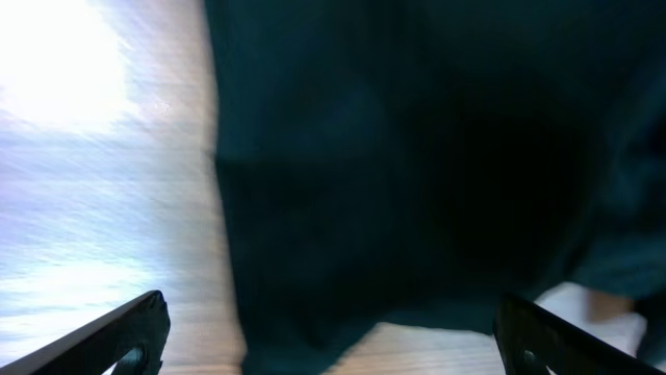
Operator: Say whether the arm needs to shift left or right to align with the deep-blue garment @ (435, 121).
Robot: Right.
